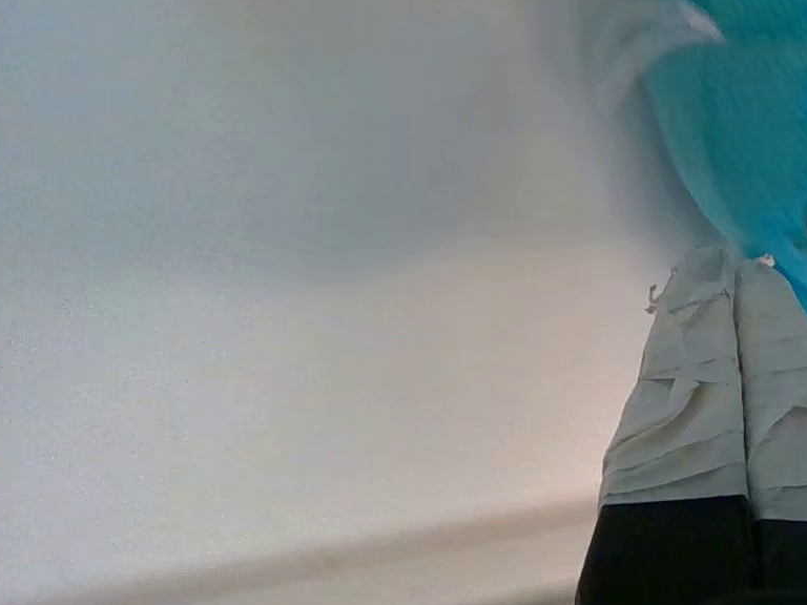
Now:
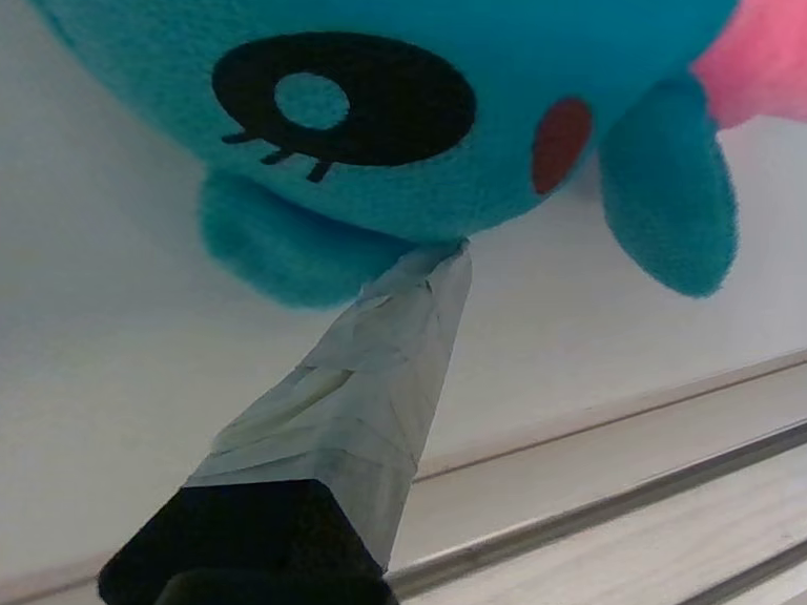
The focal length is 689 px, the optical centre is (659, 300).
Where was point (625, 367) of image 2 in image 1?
out of view
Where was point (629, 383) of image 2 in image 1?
out of view
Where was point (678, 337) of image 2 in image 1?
out of view
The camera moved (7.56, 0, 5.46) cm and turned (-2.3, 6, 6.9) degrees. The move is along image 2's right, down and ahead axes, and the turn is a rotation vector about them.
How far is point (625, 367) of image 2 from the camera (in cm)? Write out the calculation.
Match in image 1: out of view, so can't triangulate
Depth: about 20.2 cm
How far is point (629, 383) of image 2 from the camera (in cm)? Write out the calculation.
Match in image 1: out of view, so can't triangulate
Depth: about 20.3 cm
